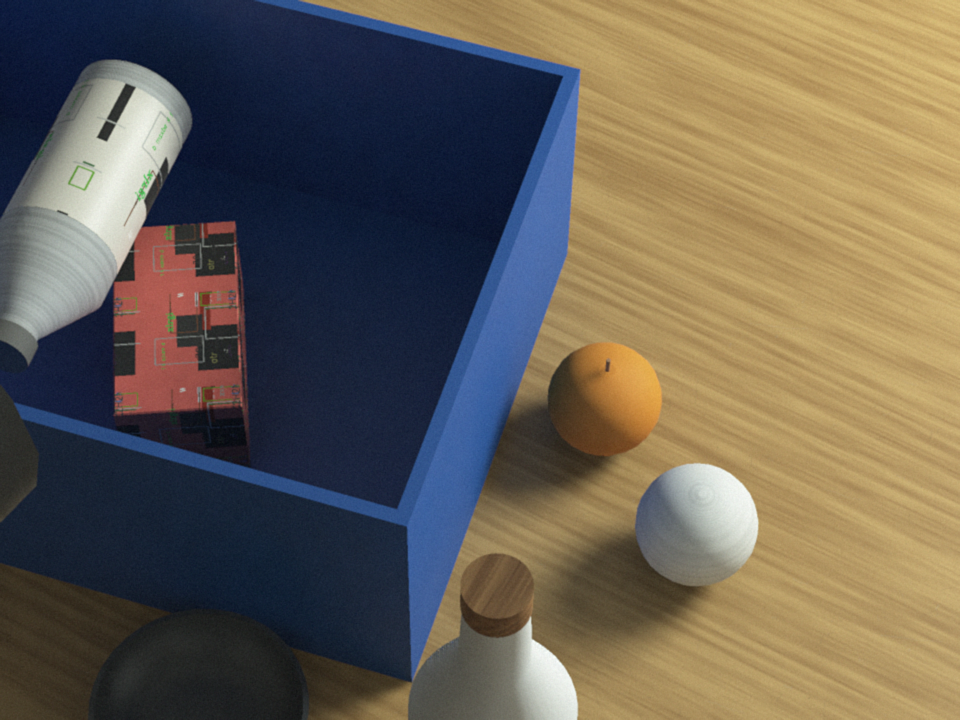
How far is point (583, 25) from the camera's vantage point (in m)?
1.515

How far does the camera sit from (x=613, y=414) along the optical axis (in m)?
1.289

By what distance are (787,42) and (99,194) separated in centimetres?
48.6

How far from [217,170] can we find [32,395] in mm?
192

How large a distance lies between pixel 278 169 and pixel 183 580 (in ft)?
0.979

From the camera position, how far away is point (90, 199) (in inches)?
49.75

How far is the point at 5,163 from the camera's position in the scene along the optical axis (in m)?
1.443

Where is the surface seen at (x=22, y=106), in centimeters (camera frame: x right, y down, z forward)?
(-28.4, -15.8, 144.9)

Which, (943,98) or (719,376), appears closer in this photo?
(719,376)

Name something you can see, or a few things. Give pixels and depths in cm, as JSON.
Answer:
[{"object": "bottle", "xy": [84, 201], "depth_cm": 126.2}, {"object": "ball", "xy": [696, 524], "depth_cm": 123.8}]

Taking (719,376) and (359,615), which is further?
(719,376)

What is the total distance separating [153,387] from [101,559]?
0.099 metres

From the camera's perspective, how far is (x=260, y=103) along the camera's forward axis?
1372mm

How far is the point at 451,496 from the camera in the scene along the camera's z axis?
1.220 meters

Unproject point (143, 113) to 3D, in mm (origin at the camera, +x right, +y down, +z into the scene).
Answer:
(-188, -138, 1302)

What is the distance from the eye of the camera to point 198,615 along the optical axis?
1248 millimetres

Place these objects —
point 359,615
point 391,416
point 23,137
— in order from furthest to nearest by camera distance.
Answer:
point 23,137, point 391,416, point 359,615

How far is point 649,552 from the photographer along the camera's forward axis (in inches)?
49.46
